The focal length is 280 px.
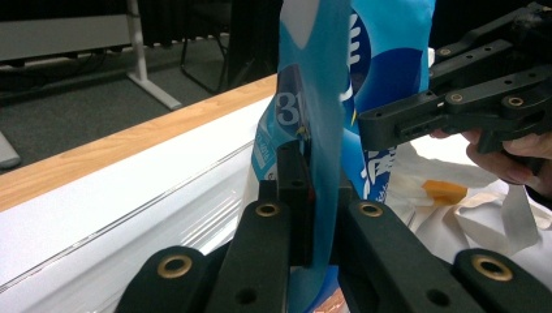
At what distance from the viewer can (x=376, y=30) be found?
130mm

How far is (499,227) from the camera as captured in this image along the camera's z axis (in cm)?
35.1

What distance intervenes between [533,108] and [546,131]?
20mm

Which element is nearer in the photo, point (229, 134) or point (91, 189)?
point (91, 189)

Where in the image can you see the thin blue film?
(326,98)

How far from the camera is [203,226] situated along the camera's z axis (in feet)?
0.92

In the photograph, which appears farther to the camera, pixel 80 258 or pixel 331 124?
pixel 80 258

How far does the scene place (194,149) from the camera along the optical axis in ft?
1.22

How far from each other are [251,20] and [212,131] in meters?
1.21

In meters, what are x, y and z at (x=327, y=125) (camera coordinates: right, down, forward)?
(0.013, -0.008, 0.070)

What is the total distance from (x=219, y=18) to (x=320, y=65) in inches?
65.90

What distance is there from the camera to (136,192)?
30.1cm

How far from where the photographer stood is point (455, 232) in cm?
33.0

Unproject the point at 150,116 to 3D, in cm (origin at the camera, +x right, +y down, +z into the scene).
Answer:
(-65.7, -20.9, 147.2)

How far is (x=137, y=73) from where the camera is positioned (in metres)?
1.66

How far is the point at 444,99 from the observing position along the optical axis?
138 millimetres

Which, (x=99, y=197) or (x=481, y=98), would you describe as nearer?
(x=481, y=98)

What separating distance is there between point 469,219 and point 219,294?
0.36 m
